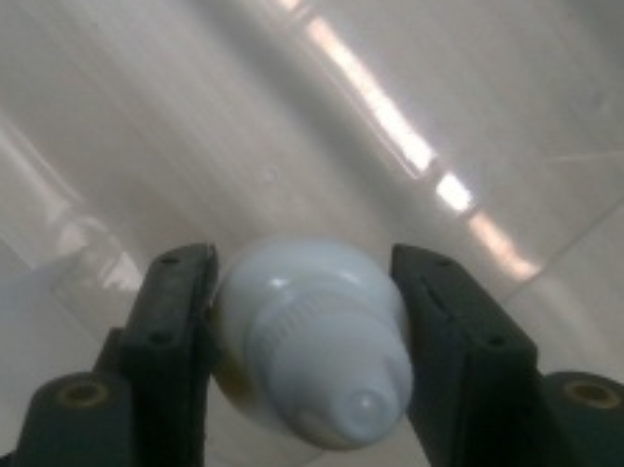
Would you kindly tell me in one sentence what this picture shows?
The picture shows a gripper with two dark jaws holding a white capped plastic bottle above a pale, shiny surface.
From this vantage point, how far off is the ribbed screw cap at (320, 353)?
7.5cm
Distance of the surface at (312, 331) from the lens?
7.7cm
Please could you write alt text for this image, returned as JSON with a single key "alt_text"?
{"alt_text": "A white plastic bottle with a ribbed cap held between two black gripper jaws, over a pale, glossy surface with streaks of reflected light."}
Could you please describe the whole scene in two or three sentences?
A small white plastic bottle with a ribbed, tapered cap is held between the two dark jaws of a gripper, seen from above with the cap toward the camera. Behind it is a pale greyish surface that looks like clear, shiny plastic, with bright streaks of reflected light running diagonally across it. The image is slightly blurry.
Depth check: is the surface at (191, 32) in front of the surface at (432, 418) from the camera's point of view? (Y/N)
N
